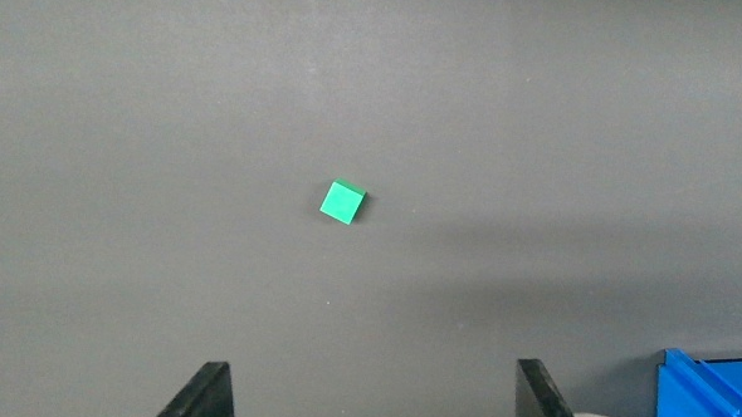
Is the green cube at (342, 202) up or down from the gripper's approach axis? up
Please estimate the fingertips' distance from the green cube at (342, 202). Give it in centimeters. about 39.0 cm
